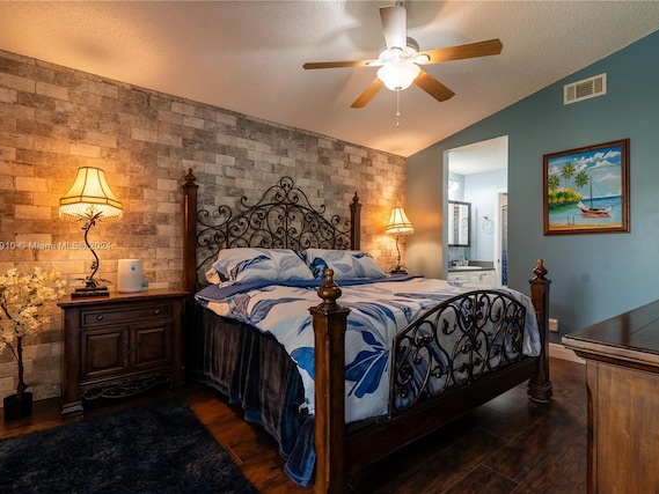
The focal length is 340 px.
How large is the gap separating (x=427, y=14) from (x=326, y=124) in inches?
64.9

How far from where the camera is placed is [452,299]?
1.79 m

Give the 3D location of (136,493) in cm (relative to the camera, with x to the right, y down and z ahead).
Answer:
(-85, 108, 150)

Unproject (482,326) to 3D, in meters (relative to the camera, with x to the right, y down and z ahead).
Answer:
(0.90, 0.47, 2.00)

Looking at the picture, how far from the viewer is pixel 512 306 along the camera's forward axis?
2285 mm

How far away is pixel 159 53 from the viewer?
8.31ft

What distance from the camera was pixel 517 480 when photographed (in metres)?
1.58

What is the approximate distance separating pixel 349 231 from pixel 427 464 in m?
2.94

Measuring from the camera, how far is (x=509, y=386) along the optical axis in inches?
85.2

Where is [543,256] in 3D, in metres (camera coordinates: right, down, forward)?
(2.35, 0.10, 3.70)

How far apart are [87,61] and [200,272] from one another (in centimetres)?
184

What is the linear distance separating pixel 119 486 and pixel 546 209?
165 inches

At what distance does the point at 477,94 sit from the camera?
3.58 meters

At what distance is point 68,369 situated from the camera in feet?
7.20

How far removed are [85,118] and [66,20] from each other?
70cm

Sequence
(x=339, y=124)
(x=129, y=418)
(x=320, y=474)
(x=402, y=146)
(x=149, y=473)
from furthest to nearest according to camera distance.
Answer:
1. (x=402, y=146)
2. (x=339, y=124)
3. (x=129, y=418)
4. (x=149, y=473)
5. (x=320, y=474)

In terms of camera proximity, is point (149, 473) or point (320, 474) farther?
point (149, 473)

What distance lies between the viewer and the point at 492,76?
3305mm

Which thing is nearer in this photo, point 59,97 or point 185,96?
point 59,97

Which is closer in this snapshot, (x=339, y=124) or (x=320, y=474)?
(x=320, y=474)

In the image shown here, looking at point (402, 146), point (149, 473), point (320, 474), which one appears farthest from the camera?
point (402, 146)

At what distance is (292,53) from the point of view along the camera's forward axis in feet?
8.82

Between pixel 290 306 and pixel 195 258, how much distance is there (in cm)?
158
